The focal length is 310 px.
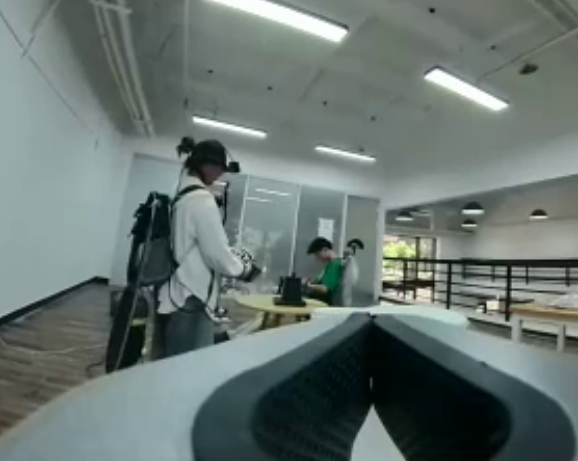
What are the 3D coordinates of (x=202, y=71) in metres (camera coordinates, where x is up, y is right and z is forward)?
(2.496, -1.493, 4.709)

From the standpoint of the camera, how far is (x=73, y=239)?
3.914 metres

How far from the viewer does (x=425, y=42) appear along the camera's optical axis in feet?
9.853

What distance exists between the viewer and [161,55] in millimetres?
4096

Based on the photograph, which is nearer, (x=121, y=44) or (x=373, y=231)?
(x=121, y=44)

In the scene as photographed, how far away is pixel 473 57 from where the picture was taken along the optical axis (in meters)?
3.023

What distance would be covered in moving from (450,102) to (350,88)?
5.512ft

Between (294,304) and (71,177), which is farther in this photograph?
(71,177)

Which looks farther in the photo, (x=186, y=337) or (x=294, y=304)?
(x=294, y=304)

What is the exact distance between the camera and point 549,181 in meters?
3.336

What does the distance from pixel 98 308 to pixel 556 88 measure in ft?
21.500

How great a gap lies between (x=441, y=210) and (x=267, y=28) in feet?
15.442

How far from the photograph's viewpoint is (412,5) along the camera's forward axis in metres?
2.492

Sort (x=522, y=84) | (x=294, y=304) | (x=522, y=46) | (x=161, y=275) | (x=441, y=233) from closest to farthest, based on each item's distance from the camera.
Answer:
(x=161, y=275)
(x=294, y=304)
(x=522, y=46)
(x=522, y=84)
(x=441, y=233)

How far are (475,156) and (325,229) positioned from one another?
309.3 cm

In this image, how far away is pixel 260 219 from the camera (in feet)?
19.421

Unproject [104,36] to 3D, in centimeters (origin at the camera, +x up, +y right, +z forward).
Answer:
(169.7, -182.7, 249.5)

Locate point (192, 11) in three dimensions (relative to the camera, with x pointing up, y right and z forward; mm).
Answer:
(2515, -1278, 3190)

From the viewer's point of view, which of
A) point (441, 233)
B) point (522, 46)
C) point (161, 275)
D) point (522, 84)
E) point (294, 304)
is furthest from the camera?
point (441, 233)

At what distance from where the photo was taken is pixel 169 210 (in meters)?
1.465

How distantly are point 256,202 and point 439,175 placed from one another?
343.0 centimetres

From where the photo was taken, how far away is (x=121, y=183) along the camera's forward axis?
543.3 centimetres

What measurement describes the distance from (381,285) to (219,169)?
5.181 meters
